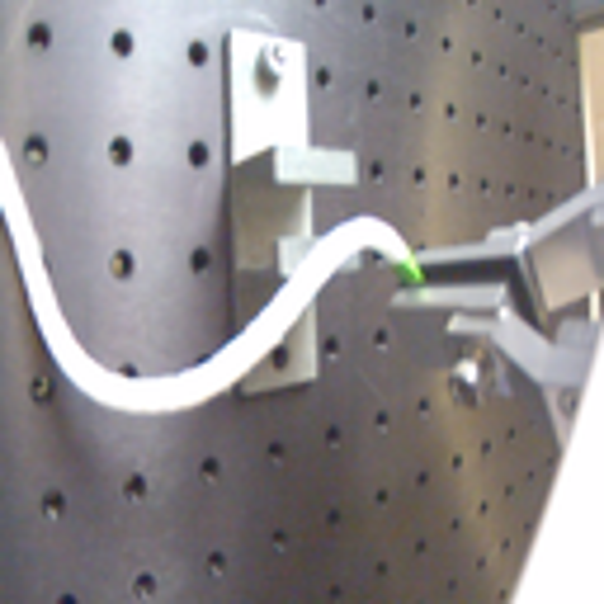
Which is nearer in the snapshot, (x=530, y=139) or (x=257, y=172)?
(x=257, y=172)

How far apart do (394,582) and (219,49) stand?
0.171 m

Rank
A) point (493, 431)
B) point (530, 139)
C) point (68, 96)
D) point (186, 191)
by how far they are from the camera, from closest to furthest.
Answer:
point (68, 96), point (186, 191), point (493, 431), point (530, 139)

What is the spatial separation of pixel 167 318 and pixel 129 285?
0.013m

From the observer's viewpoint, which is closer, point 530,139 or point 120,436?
point 120,436

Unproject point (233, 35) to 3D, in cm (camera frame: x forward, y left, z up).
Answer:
(14.5, 2.3, 6.3)

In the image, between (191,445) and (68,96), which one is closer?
(68,96)

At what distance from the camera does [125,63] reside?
0.423 feet

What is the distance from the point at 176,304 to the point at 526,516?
229 mm

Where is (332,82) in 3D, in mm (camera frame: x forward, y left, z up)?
(172, -9, 60)

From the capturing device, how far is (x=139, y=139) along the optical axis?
13.3 centimetres

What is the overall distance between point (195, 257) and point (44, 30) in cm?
7.1

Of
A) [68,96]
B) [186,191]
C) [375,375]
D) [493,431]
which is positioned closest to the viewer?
[68,96]

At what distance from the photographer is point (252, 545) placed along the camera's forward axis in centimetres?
15.7

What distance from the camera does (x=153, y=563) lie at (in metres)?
0.137

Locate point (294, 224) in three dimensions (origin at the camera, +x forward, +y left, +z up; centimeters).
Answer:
(16.0, 0.4, 2.0)

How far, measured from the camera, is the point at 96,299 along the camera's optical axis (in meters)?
0.127

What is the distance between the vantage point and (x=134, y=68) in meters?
0.131

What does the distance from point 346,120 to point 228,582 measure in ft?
0.421

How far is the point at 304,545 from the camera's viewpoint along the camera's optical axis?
0.557 ft

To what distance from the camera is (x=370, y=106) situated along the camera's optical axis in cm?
18.3

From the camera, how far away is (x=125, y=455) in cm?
13.2
